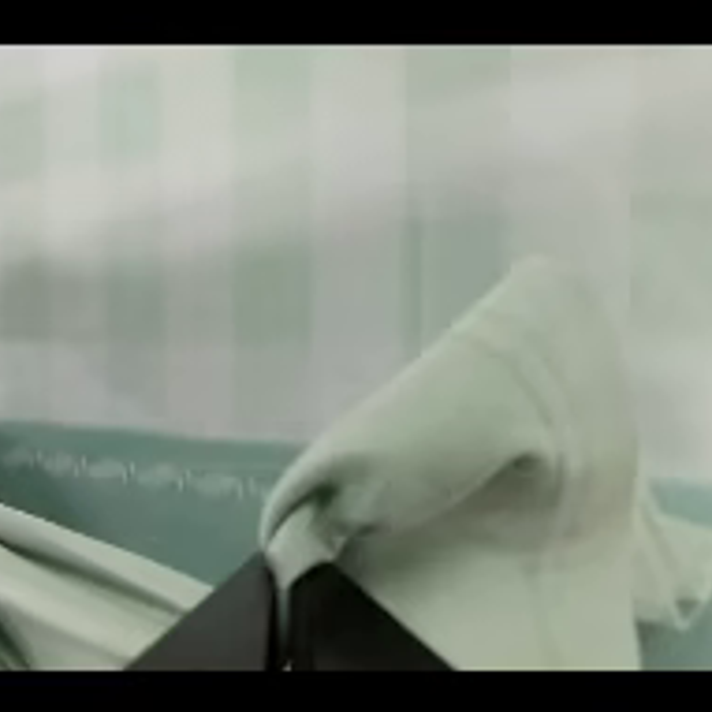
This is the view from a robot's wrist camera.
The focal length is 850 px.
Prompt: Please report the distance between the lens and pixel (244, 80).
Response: 35.9 centimetres or so.

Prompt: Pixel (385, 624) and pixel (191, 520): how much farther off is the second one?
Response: The gap is 22.6 centimetres.

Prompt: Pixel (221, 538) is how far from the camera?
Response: Somewhere near 36.5 centimetres.

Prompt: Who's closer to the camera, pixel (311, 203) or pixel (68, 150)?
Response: I'd say pixel (311, 203).

